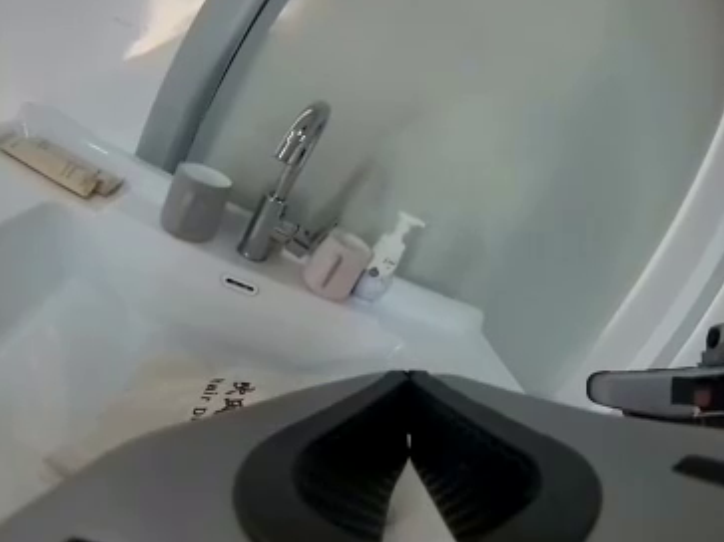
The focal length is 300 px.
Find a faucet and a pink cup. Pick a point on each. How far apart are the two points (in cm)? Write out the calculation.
Faucet: pixel (260, 228), depth ≈ 42.7 cm
Pink cup: pixel (338, 266), depth ≈ 44.1 cm
Gap in the image plane ≈ 13.0 cm
Depth gap = 44.1 - 42.7 = 1.4 cm
Total distance = √(gap in the image plane² + depth gap²) = √(13.0² + 1.4²) = 13.1 cm
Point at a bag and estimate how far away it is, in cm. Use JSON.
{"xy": [220, 397], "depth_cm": 28.2}
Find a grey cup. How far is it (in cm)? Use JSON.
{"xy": [196, 200], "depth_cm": 35.4}
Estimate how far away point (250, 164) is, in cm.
57.6
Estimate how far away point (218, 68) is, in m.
0.498
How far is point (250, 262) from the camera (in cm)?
43.1
